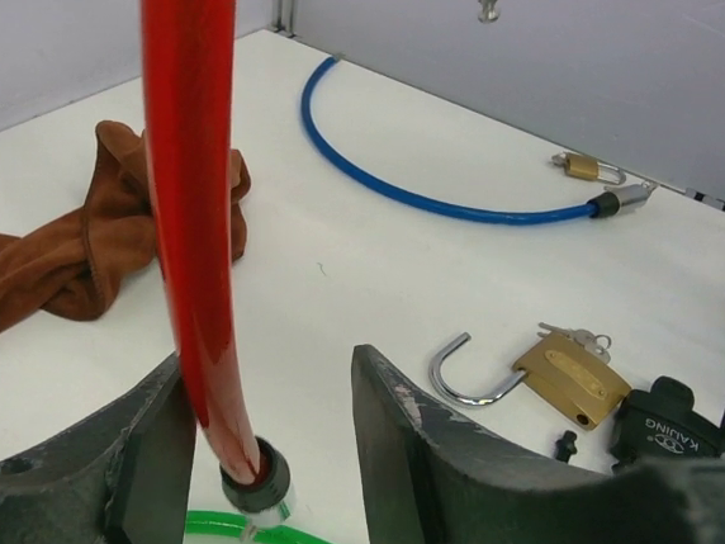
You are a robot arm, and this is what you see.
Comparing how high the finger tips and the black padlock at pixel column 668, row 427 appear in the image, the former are higher.
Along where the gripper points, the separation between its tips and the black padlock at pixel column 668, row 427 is 71 millimeters.
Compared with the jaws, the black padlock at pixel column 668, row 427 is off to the right.
